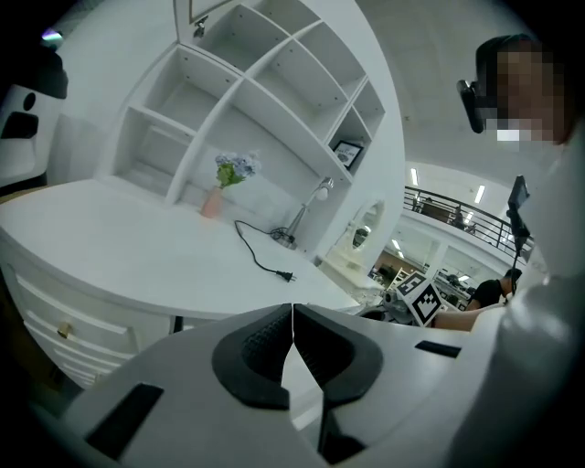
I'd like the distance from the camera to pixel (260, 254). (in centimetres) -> In camera coordinates, pixel (260, 254) has a depth of 46.7 centimetres.
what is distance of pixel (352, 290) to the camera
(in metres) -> Pixel (352, 290) is at a depth of 0.909 metres.
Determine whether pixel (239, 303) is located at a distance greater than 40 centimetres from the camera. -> No
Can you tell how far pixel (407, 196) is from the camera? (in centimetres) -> Relative to the camera, pixel (407, 196) sits at a depth of 368.2 centimetres.
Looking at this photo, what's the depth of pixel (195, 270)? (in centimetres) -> Seen from the camera, pixel (195, 270) lies at a depth of 21.7 centimetres.
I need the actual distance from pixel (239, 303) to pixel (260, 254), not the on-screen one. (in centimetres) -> From pixel (239, 303) to pixel (260, 254) it is 26.3 centimetres.
